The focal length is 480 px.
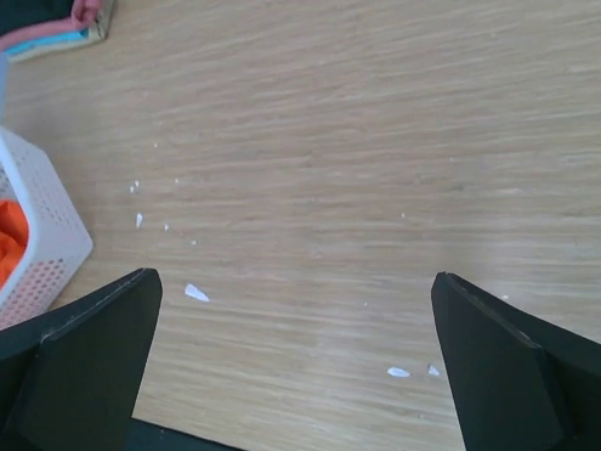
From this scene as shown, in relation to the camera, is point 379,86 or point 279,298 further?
point 279,298

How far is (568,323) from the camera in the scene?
0.331 metres

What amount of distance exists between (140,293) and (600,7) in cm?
38.2

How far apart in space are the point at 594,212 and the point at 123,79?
1.792ft

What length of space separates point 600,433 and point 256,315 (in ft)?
1.346

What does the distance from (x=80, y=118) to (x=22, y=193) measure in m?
0.177

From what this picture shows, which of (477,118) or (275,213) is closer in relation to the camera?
(477,118)

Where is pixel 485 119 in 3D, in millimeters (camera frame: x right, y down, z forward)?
(147, -84, 375)

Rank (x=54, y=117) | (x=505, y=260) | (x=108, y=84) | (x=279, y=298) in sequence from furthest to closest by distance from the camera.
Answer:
(x=54, y=117) → (x=108, y=84) → (x=279, y=298) → (x=505, y=260)

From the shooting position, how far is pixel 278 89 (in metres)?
0.482

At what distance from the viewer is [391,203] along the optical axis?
40.7 cm

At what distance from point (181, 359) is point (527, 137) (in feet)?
1.288

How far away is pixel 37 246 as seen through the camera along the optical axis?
49.0cm

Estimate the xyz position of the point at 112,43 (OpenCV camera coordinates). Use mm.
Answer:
(-251, -243, 630)

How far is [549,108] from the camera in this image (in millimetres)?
352

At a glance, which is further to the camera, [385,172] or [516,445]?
[385,172]

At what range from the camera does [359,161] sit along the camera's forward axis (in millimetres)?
426

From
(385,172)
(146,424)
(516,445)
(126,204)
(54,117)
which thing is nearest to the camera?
(516,445)

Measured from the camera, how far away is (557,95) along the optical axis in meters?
0.350

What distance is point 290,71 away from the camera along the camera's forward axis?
1.562 ft

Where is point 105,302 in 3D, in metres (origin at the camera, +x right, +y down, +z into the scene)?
(-0.045, 0.018, 0.110)

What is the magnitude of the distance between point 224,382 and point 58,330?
0.407 meters

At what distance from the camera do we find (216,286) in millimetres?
493
